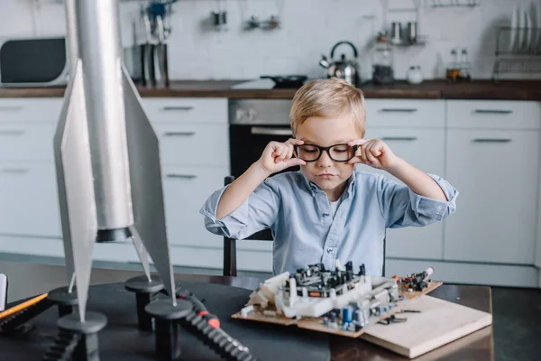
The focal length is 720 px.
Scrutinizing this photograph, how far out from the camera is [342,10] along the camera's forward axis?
415 cm

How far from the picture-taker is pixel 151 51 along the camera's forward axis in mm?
4309

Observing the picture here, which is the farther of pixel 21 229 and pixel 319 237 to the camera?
pixel 21 229

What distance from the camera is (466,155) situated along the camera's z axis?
3525 millimetres

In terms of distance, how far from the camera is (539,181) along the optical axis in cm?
348

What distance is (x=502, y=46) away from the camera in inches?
157

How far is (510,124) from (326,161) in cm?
219

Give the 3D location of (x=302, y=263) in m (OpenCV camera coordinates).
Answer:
(0.07, 0.19, 1.64)

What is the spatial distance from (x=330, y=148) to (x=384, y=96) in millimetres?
2102

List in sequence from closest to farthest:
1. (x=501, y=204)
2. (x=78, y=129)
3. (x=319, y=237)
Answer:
1. (x=78, y=129)
2. (x=319, y=237)
3. (x=501, y=204)

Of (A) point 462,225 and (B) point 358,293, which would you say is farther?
(A) point 462,225

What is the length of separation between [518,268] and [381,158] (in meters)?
2.43

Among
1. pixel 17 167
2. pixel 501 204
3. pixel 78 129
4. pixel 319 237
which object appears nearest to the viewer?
pixel 78 129

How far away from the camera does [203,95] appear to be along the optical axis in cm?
375

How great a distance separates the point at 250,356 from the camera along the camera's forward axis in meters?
0.96

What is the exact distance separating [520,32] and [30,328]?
335 cm

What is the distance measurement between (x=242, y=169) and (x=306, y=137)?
2.22 m

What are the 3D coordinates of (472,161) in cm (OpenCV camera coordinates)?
(99, -9, 353)

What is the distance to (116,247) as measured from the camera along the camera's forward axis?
420cm

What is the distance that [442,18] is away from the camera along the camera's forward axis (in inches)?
159

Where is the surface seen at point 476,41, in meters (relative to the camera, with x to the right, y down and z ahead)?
(1.15, -0.78, 4.02)

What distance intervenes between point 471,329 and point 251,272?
293 cm

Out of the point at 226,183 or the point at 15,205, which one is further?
the point at 15,205
